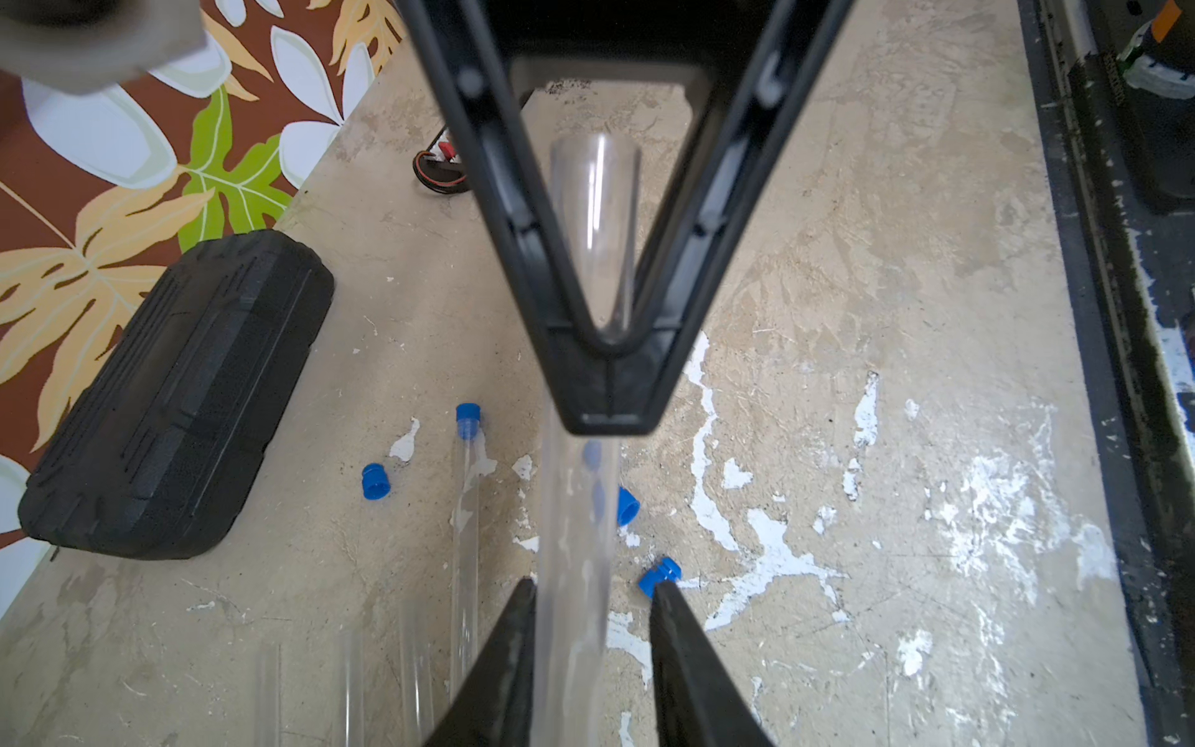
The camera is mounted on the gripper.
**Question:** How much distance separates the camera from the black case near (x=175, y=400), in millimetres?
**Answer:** Its depth is about 292 mm.

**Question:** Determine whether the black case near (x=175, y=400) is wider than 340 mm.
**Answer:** Nope

